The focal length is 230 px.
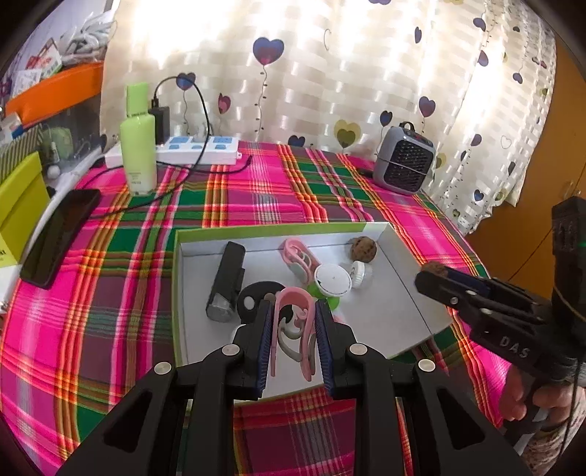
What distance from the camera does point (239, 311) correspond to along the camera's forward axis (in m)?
0.161

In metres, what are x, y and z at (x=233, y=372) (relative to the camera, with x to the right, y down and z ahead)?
(-0.021, 0.044, 0.070)

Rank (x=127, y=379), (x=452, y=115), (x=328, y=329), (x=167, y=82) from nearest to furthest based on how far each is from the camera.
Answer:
(x=328, y=329)
(x=127, y=379)
(x=167, y=82)
(x=452, y=115)

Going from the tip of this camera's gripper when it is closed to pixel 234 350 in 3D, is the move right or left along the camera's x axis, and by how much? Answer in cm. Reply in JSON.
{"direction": "left", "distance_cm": 2.2}

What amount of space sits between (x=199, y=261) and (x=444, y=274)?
219mm

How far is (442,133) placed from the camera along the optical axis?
46.4 centimetres

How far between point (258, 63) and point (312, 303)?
0.460 meters

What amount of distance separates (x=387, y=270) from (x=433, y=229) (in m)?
0.196

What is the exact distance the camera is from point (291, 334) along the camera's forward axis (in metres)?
0.116

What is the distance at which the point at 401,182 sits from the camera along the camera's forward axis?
39.8cm

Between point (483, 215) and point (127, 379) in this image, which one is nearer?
point (127, 379)

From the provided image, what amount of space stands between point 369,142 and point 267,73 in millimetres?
311

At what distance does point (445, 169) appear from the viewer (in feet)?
1.948

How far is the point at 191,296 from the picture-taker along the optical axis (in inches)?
7.04

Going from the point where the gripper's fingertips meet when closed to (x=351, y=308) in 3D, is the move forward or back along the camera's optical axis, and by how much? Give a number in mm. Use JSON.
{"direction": "forward", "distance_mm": 78}

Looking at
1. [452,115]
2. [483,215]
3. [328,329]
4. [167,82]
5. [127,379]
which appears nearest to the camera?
[328,329]

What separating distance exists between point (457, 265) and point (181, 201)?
433 millimetres

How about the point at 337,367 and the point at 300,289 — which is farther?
the point at 300,289

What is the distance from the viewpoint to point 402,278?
0.245 m

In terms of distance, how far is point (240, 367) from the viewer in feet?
0.238

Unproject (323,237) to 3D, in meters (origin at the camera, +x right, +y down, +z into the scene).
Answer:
(0.034, -0.012, 0.244)

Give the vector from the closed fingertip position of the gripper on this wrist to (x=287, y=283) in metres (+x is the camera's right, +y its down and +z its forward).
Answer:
(-0.005, -0.002, 0.081)

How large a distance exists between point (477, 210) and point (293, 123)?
0.804 m

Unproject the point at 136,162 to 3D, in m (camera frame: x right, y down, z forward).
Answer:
(-0.195, -0.108, 0.217)

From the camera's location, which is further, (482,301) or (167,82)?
(167,82)

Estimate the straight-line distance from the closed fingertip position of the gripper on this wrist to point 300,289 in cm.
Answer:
1.6

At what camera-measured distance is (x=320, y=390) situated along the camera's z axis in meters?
0.148
